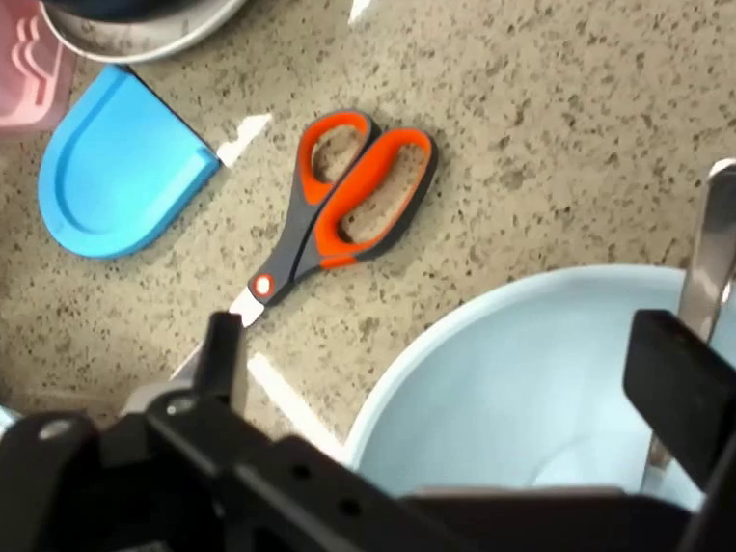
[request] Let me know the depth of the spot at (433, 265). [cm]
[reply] 33.7 centimeters.
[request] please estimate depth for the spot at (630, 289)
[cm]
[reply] 23.4 centimeters.
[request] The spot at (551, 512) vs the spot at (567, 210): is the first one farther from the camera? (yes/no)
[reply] No.
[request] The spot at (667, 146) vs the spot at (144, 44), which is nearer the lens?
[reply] The spot at (667, 146).
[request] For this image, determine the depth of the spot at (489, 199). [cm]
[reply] 33.5 centimeters.
